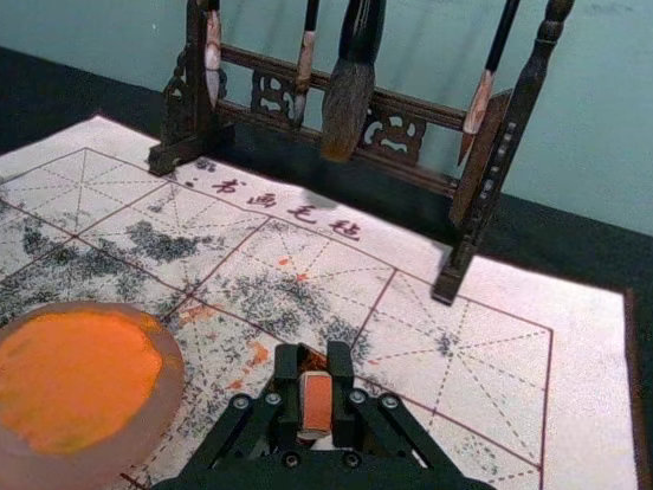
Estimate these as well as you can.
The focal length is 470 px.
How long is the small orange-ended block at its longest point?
1.9 cm

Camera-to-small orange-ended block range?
13.3 cm

